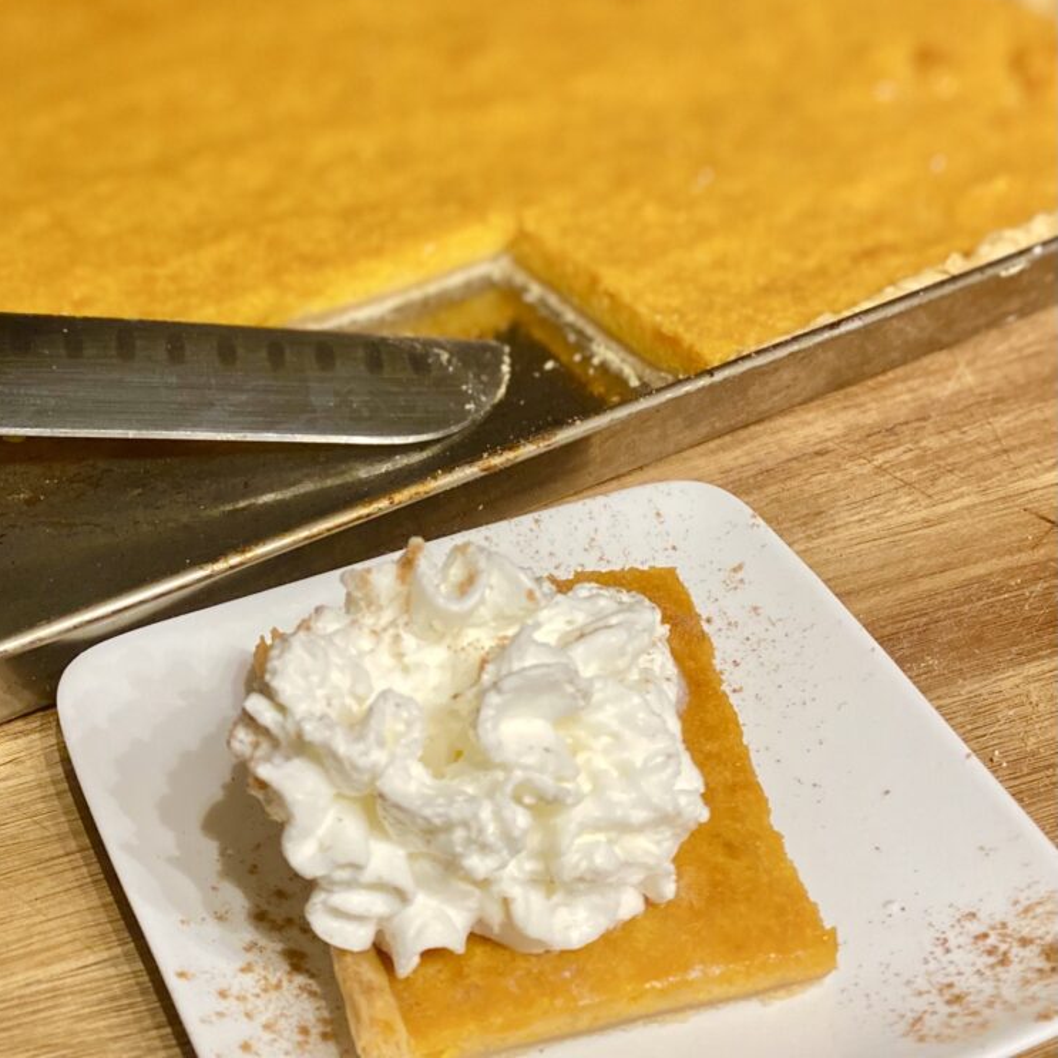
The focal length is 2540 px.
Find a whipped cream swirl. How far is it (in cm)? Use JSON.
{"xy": [474, 758], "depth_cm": 37.8}
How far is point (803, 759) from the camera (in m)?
0.416
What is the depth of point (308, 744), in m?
0.377
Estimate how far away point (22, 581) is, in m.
0.466
